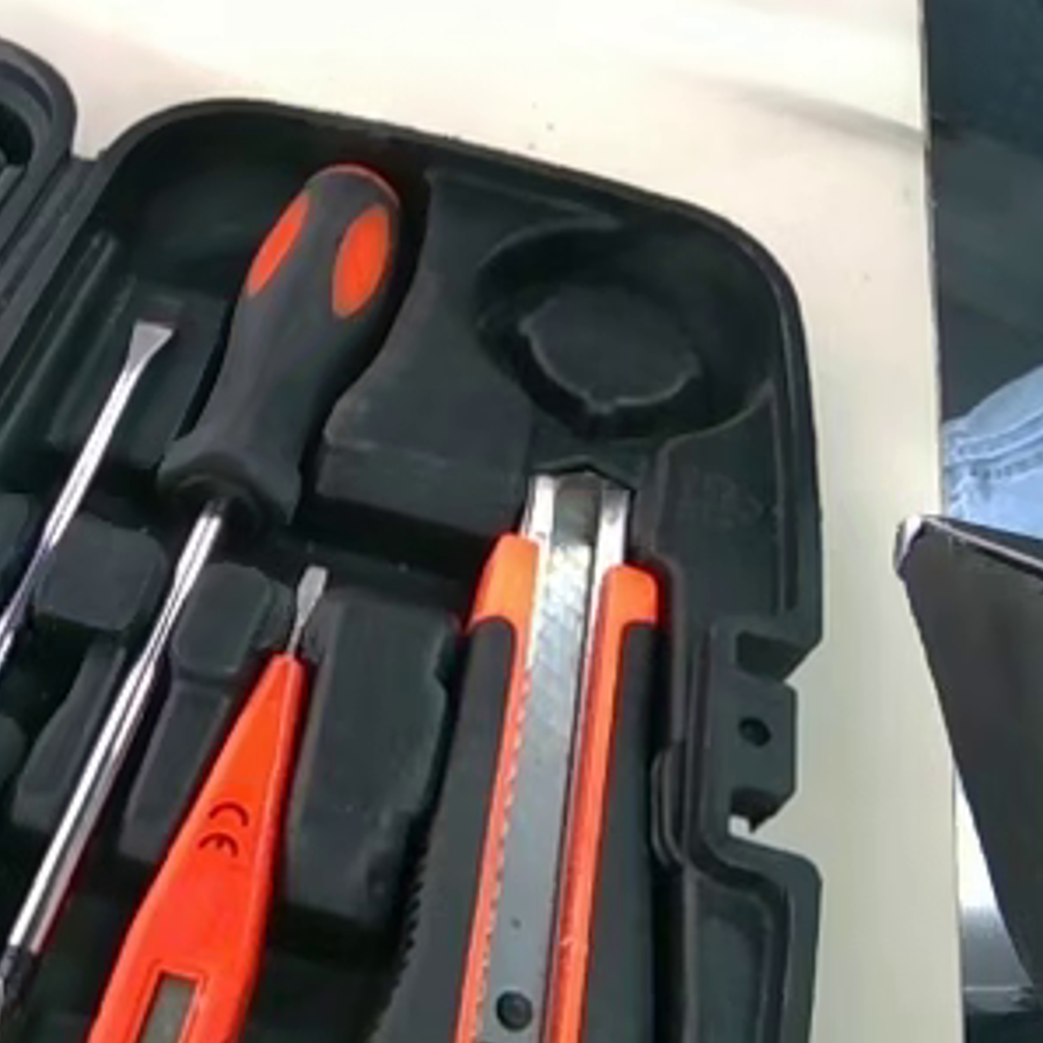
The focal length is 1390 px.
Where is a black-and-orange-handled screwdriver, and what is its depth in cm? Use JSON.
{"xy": [183, 978], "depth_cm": 17.7}
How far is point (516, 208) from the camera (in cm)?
28.1
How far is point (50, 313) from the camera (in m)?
0.250
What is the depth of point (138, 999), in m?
0.174
